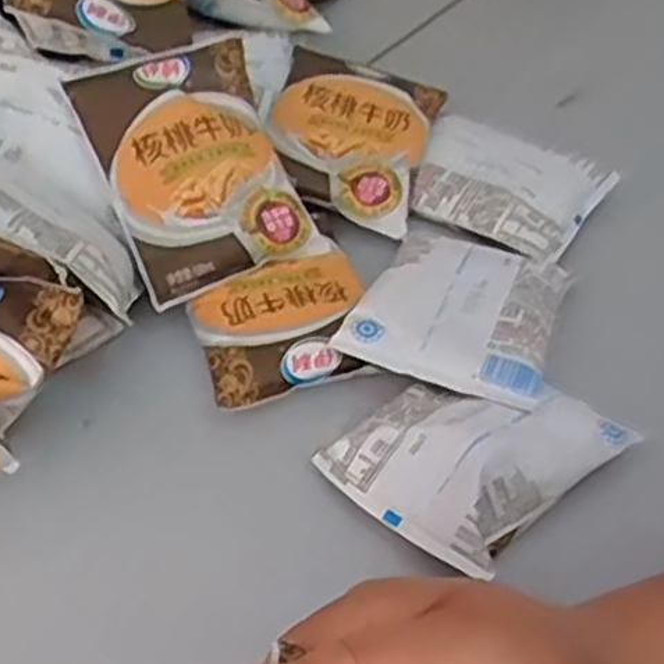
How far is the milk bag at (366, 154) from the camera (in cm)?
54.3
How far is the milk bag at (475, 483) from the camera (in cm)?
41.1
